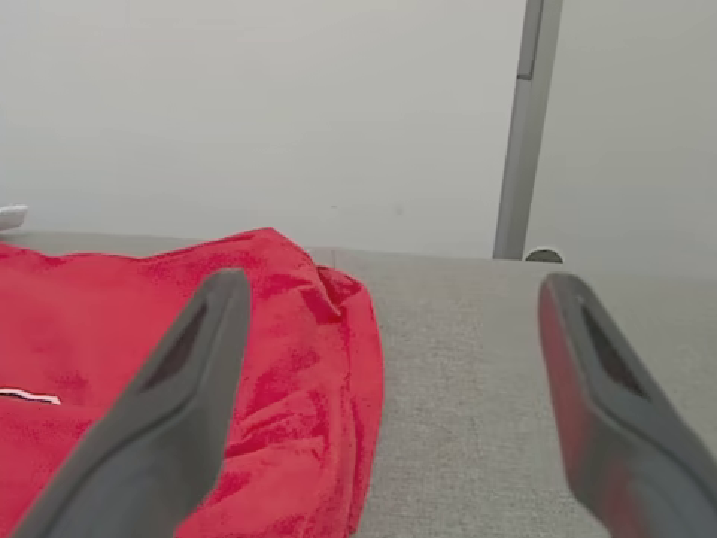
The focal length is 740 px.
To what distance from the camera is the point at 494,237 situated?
721 mm

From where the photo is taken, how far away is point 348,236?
0.728 metres

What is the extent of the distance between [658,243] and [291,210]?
1.287ft

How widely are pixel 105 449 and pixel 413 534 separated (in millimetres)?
229

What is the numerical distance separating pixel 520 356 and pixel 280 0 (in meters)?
0.398

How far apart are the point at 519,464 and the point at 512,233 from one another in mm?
455

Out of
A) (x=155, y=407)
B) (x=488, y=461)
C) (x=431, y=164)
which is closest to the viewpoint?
(x=155, y=407)

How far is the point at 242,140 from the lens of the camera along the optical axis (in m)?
0.690

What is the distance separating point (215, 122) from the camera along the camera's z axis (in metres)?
0.683

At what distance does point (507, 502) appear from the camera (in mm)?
302

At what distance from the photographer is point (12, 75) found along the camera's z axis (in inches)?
26.45

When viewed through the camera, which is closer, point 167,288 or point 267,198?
point 167,288

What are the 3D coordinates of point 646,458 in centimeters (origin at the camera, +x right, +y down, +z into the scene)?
(3.0, 2.0, 7.7)

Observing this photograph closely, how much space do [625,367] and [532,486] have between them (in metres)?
0.238

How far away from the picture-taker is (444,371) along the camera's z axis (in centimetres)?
37.6

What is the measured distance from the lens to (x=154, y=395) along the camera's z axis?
0.086 m

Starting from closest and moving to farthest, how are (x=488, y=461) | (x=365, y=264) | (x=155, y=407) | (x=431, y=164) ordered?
(x=155, y=407) < (x=488, y=461) < (x=365, y=264) < (x=431, y=164)

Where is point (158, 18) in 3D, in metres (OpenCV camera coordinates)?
(-0.175, -0.221, 0.641)

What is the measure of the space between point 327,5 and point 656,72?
1.075 feet

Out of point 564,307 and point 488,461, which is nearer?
point 564,307

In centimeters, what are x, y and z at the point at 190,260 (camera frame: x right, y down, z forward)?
(-9.5, -0.6, 42.4)

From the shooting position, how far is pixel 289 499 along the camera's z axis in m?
0.255

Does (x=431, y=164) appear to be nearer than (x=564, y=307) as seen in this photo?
No
